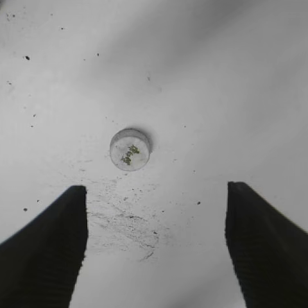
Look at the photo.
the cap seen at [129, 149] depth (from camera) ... 22 centimeters
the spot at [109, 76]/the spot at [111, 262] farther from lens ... the spot at [111, 262]
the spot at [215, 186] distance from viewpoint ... 25 centimeters
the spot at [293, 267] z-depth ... 7 centimeters
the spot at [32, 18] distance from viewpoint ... 19 centimeters
